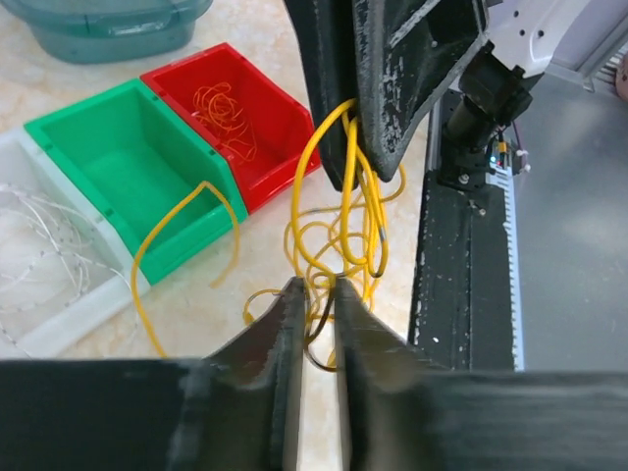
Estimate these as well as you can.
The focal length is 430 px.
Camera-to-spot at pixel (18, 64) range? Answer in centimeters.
Roughly 51.5 centimetres
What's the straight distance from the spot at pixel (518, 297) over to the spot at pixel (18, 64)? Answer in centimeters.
Roughly 67.0 centimetres
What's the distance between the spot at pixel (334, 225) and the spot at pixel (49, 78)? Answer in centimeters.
Roughly 38.9 centimetres
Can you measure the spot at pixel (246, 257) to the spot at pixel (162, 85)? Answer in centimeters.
Roughly 20.9 centimetres
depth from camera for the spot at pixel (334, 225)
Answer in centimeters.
Roughly 48.8 centimetres
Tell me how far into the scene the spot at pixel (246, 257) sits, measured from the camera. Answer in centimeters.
Roughly 45.5 centimetres
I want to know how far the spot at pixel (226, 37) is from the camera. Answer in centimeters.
Roughly 62.5 centimetres
